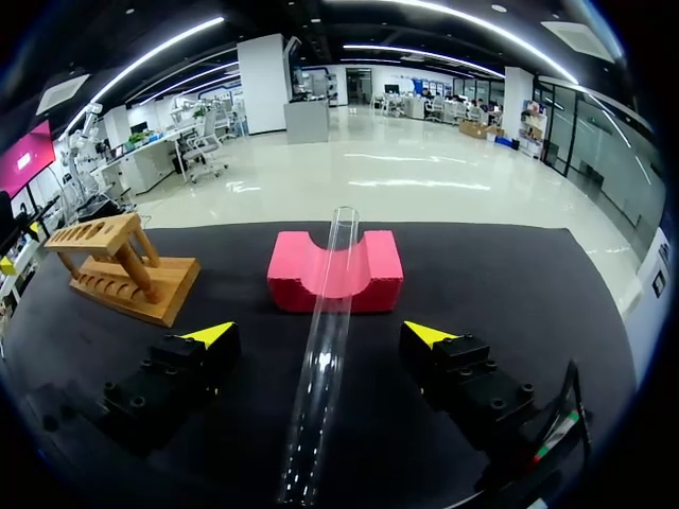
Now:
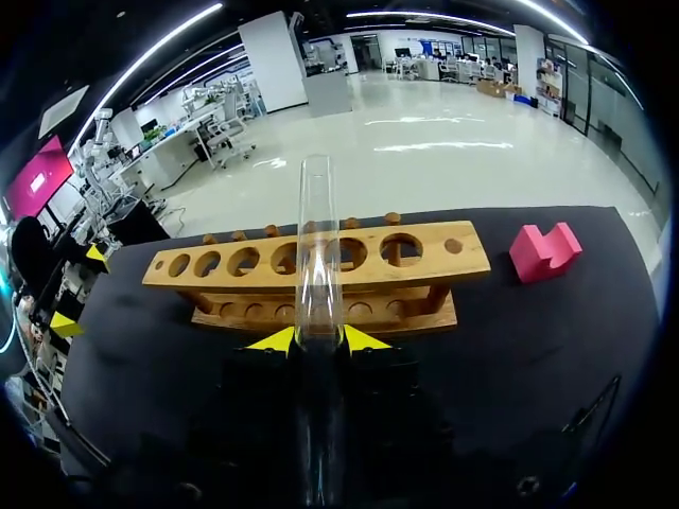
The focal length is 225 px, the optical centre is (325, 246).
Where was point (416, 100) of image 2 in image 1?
[398, 136]
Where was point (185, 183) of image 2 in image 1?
[158, 192]
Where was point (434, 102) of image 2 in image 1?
[415, 139]
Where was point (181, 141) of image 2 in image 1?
[162, 150]
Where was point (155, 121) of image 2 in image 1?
[145, 124]
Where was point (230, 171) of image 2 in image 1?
[201, 187]
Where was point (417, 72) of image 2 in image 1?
[403, 110]
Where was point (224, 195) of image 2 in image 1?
[188, 210]
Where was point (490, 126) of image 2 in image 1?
[464, 166]
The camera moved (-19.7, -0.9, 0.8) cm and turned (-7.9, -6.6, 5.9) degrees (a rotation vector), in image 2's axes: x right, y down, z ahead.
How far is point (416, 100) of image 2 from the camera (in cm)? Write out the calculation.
Same point in image 1: (398, 136)
Lens distortion: too large to triangulate
Estimated depth ≈ 314.1 cm
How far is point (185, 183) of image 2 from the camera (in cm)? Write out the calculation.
Same point in image 1: (158, 192)
Lens distortion: too large to triangulate
Estimated depth ≈ 269.5 cm
